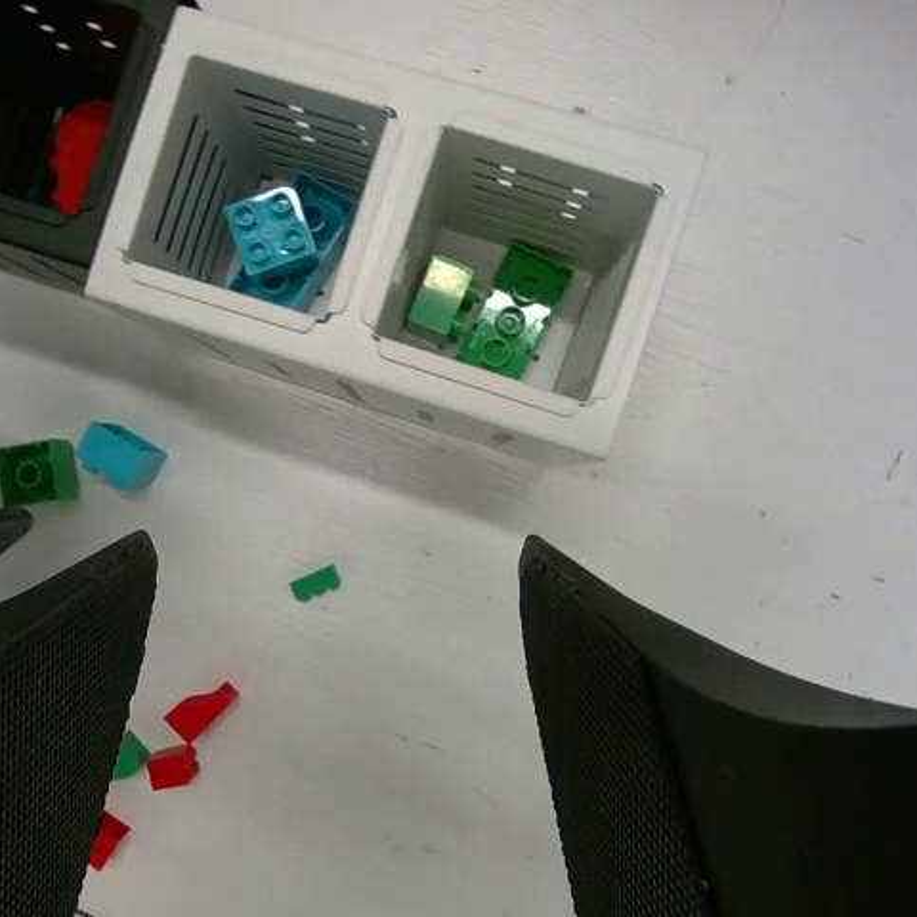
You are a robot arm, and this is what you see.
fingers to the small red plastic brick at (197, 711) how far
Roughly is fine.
26cm

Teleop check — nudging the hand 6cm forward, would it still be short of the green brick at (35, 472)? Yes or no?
Yes

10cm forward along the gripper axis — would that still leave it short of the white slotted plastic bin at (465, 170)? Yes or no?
Yes

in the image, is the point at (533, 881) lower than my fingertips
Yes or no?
Yes

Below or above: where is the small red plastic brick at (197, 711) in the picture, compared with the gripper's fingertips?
Below

